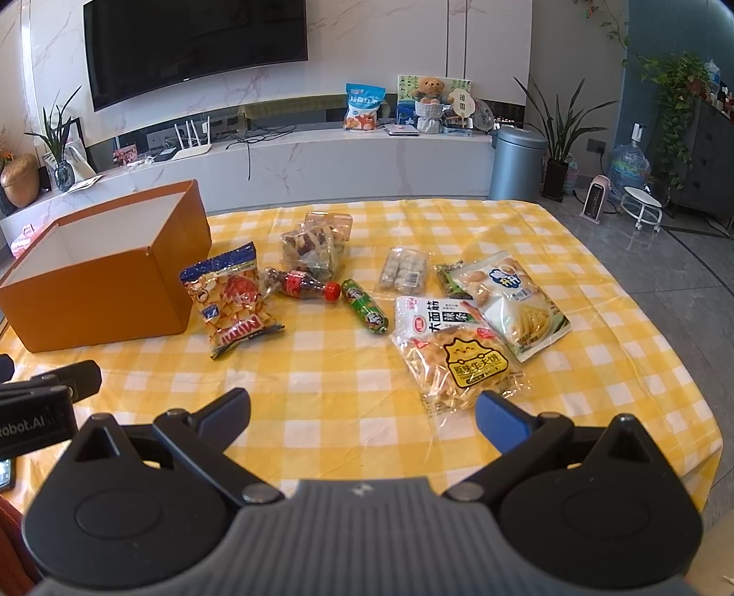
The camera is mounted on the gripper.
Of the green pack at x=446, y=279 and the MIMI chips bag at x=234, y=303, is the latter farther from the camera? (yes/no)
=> No.
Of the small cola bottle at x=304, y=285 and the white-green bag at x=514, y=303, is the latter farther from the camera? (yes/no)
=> No.
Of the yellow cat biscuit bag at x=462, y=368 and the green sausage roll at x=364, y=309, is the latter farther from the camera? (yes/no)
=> Yes.
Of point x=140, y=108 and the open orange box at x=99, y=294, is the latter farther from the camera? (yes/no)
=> No.
